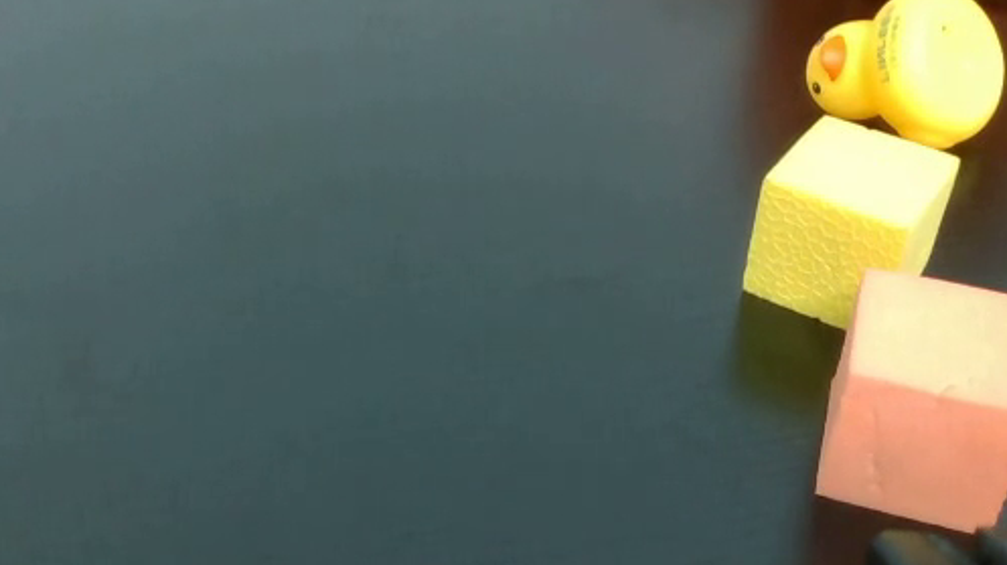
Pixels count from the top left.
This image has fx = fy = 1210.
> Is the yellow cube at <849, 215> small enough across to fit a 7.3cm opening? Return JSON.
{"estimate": true}
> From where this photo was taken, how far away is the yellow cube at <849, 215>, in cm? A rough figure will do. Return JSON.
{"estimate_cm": 27}
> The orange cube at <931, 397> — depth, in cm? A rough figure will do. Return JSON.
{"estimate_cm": 22}
